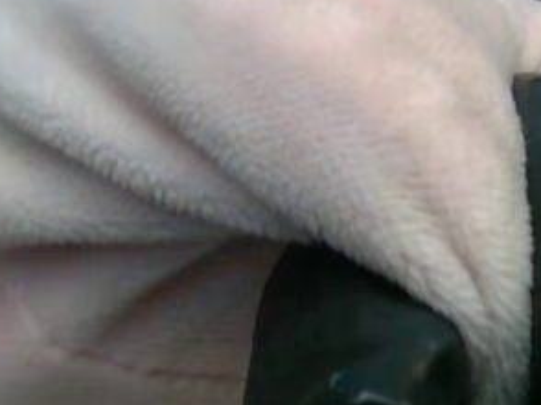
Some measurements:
[INFO] camera-to-spot at pixel (477, 253) distance: 5.5 centimetres
[INFO] the spot at pixel (238, 63) depth estimate: 6.0 centimetres
[INFO] the spot at pixel (65, 43) depth from viewpoint: 7.0 centimetres
